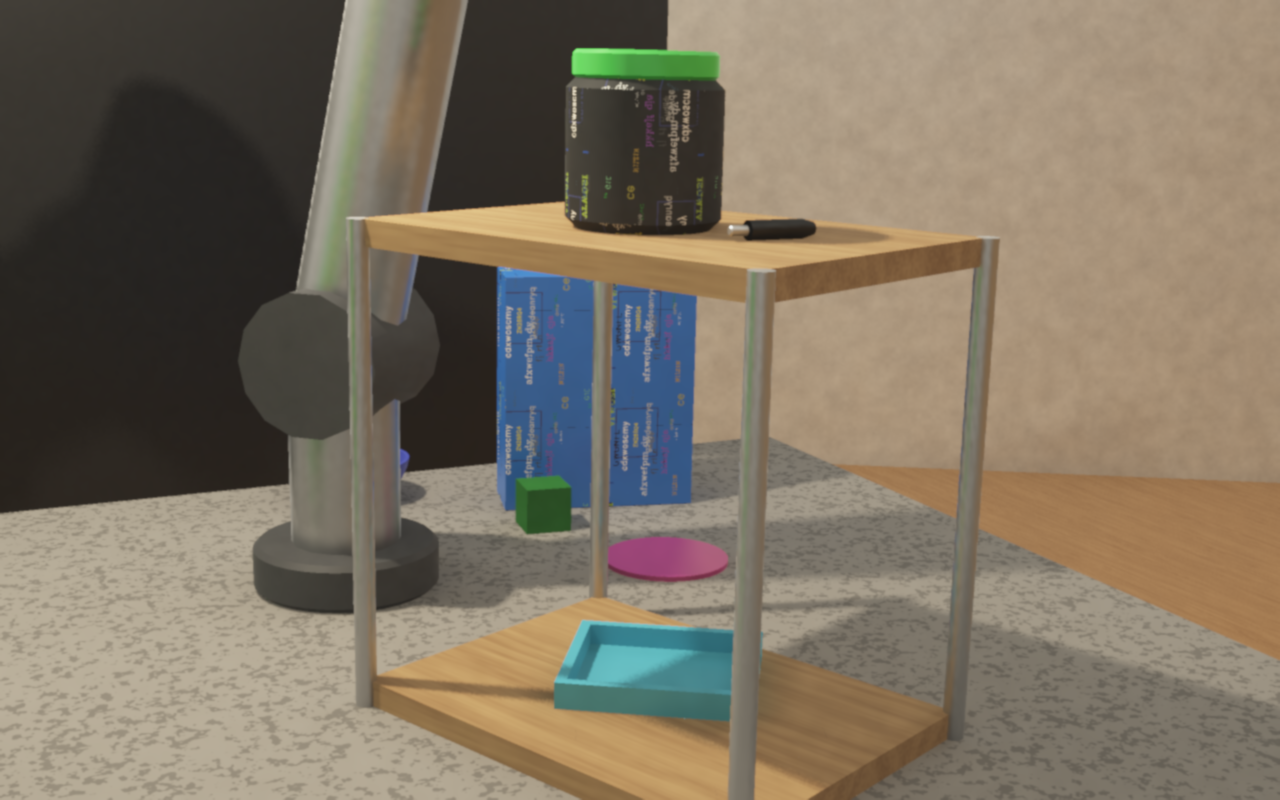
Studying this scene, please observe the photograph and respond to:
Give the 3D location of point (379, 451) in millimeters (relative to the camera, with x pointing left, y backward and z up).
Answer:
(186, -1082, -37)

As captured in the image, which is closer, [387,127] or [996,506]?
[387,127]

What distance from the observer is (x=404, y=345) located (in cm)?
107.5

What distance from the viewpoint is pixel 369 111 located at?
3.305 ft

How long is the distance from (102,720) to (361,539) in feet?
0.607

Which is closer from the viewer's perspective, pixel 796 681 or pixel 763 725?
pixel 763 725

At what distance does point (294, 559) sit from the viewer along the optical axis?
107.3 cm

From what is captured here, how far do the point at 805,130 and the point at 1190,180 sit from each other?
1.121 m

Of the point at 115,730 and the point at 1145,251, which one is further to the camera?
the point at 1145,251

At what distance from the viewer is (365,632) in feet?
2.967

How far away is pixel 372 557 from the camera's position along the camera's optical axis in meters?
0.898

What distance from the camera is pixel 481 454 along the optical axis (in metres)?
1.772

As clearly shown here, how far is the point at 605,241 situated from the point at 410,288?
0.339 m

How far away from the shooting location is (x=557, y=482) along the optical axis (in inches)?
50.10

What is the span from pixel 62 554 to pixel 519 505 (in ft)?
1.188

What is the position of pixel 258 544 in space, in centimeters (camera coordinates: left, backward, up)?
(27.8, -110.4, -10.5)

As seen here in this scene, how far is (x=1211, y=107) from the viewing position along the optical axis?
14.251 feet
